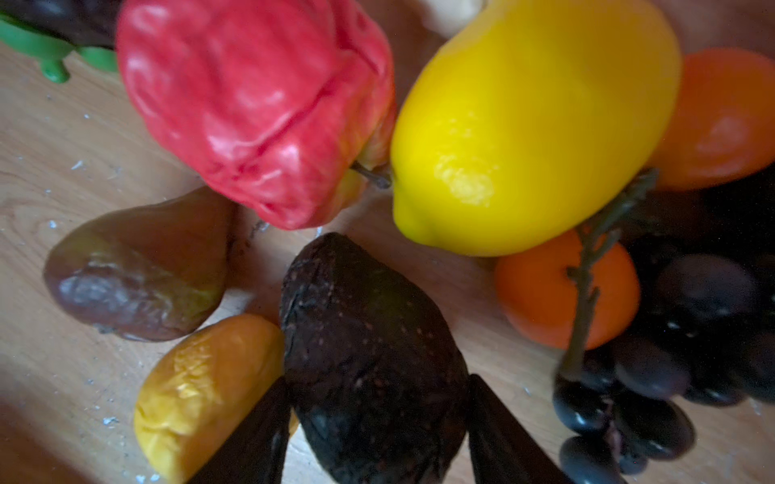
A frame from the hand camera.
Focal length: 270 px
Operator: A point further along the ray from the dark avocado past the lemon lies on which side of the lemon, left or right?
Robot: right
Operator: If the image were rotated 90 degrees clockwise, would the lemon be above or below the dark avocado?
Robot: below
Operator: To crop the lemon out of the photo while keeping the dark avocado, which edge should you trim from: top or bottom?
Robot: top
